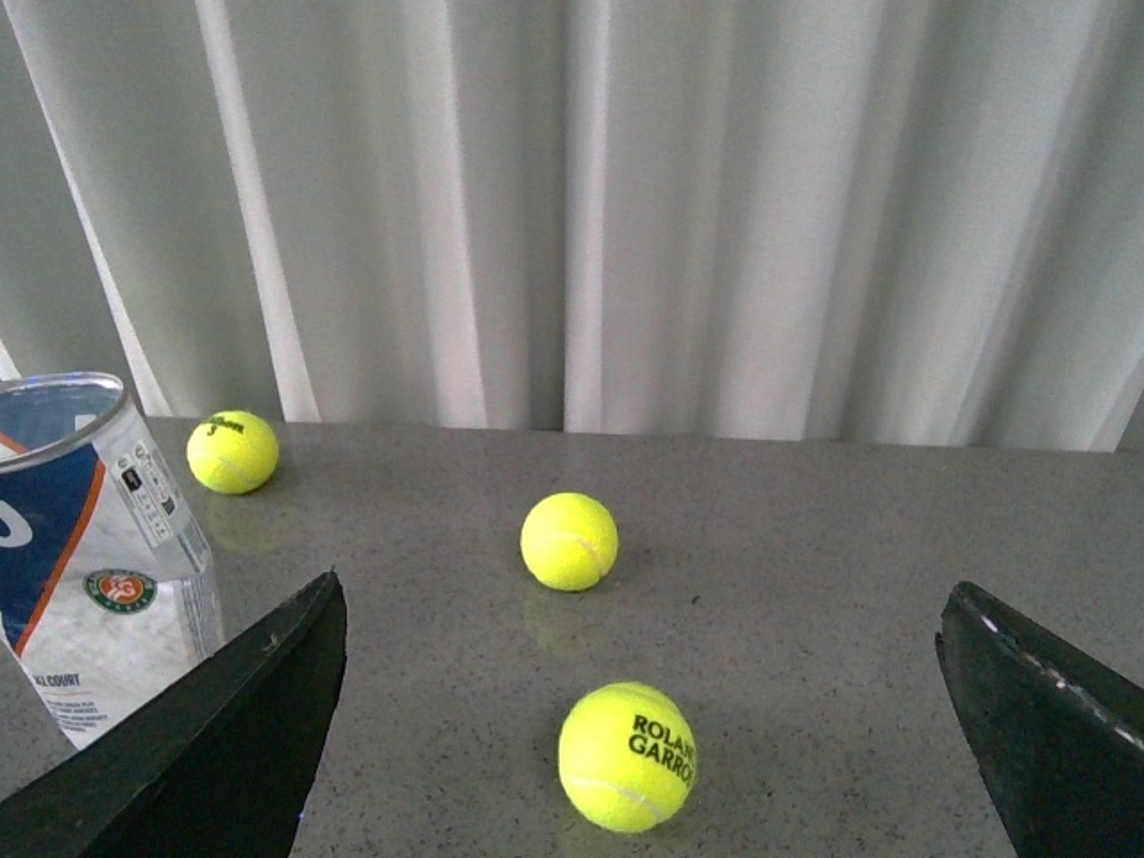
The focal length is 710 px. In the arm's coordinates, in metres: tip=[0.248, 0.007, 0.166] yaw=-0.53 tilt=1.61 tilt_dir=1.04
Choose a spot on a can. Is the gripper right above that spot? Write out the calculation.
Can: pixel (109, 594)
Where the gripper would land: below the picture
Offset right in the picture ≈ -0.182 m
Offset up in the picture ≈ 0.125 m
Picture right, in the arm's axes = (cos(yaw), sin(yaw)) = (cos(-0.53), sin(-0.53)) = (0.863, -0.506)
Picture up, in the arm's axes = (-sin(yaw), cos(yaw)) = (0.506, 0.863)
Move = offset right · picture right + offset up · picture up = -0.182 · (0.863, -0.506) + 0.125 · (0.506, 0.863) = (-0.094, 0.200) m
New position = tip + move = (0.248, 0.007) + (-0.094, 0.200) = (0.154, 0.207) m
Distance to move = √((-0.094)² + 0.200²) = 0.221 m
Lined up (within 0.02 m)? 0.221 ≥ 0.02, so no
